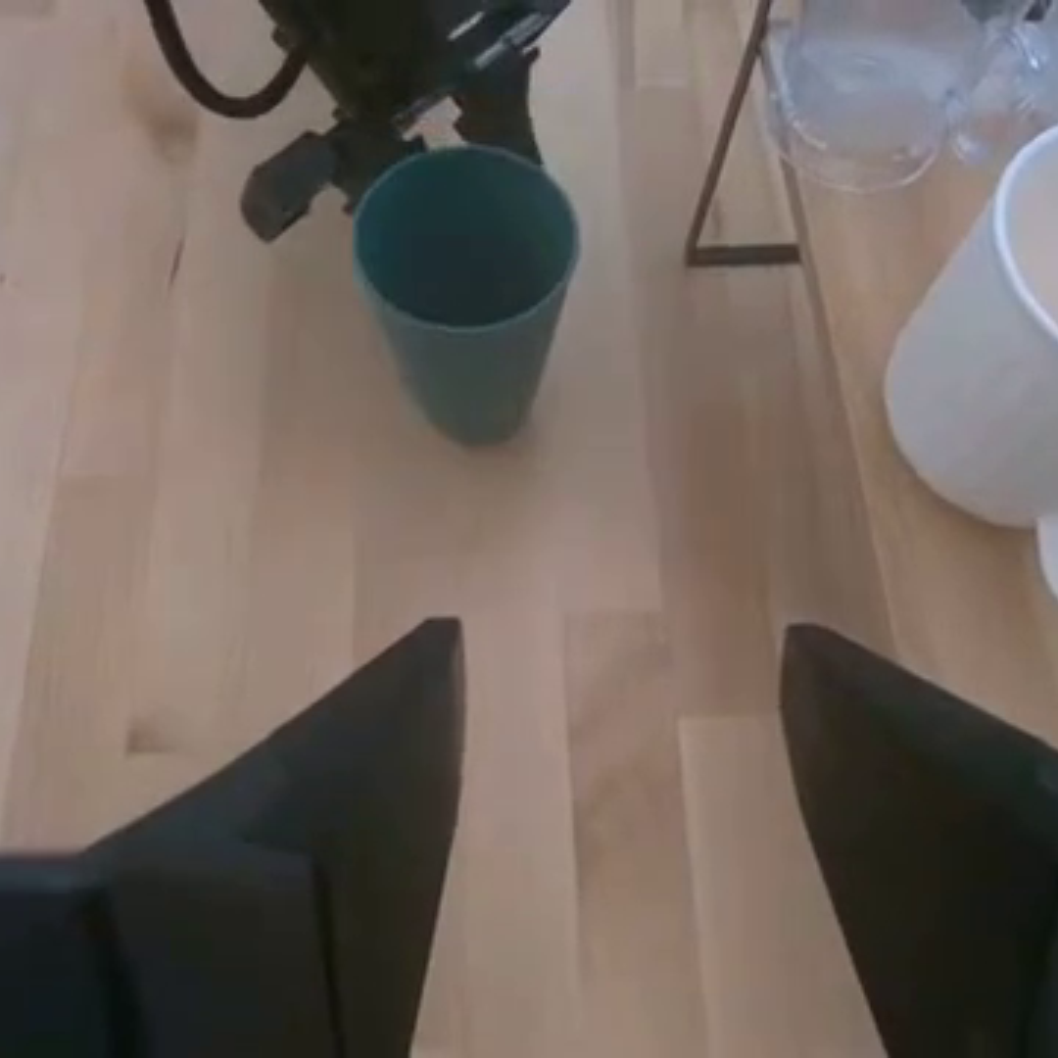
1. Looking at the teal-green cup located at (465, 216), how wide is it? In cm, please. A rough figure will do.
8 cm.
